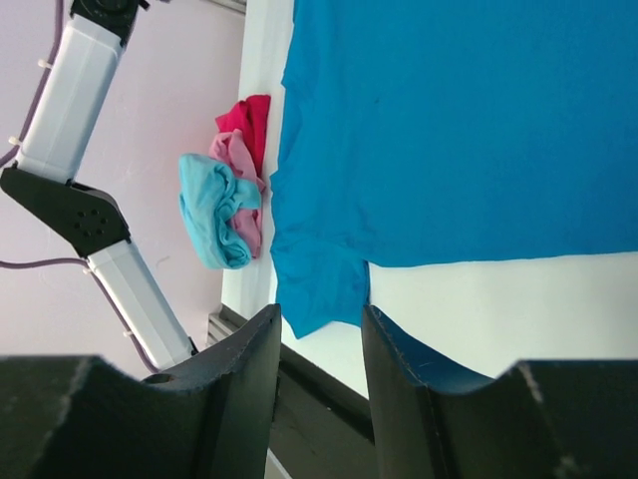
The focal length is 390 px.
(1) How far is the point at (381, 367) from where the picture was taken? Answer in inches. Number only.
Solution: 4.0
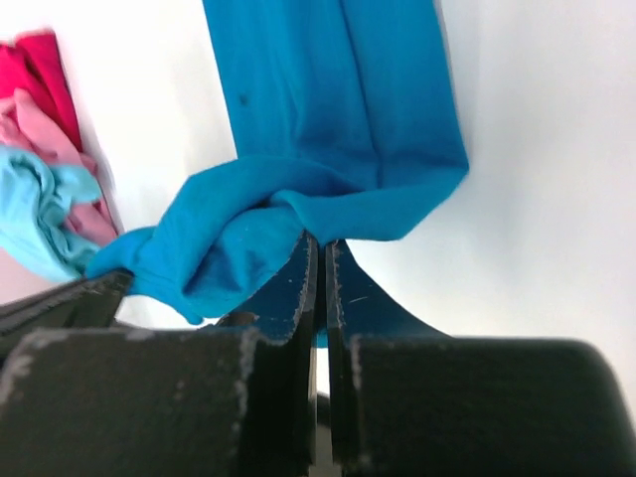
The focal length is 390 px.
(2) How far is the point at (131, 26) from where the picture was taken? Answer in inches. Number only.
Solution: 14.6
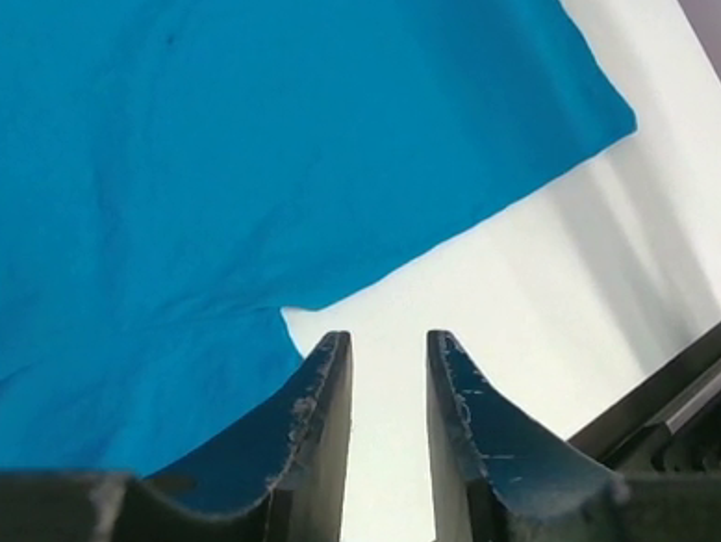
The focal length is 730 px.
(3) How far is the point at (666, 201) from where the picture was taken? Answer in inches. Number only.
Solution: 23.8
